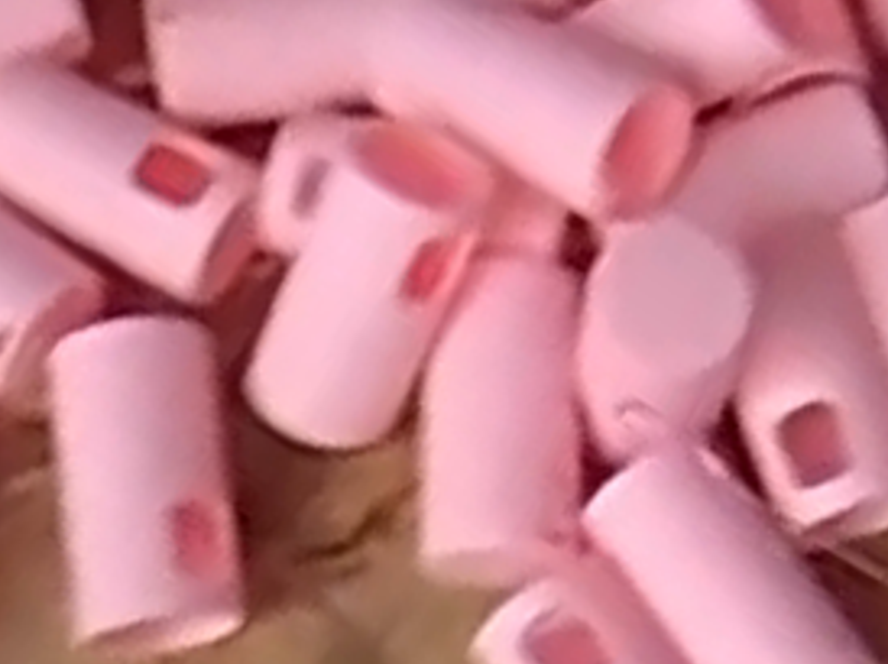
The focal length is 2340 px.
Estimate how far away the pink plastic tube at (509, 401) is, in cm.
46.8
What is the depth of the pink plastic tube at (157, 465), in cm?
46.0
